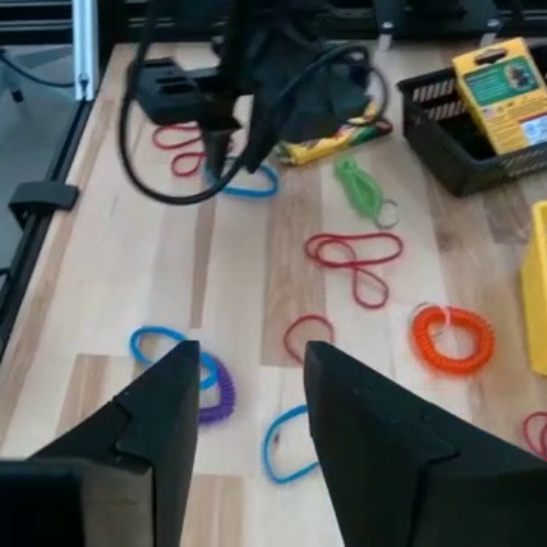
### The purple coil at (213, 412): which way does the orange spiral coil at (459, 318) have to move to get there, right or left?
left

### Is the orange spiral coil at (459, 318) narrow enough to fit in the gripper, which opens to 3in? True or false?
True

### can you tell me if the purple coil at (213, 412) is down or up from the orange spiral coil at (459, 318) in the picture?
down

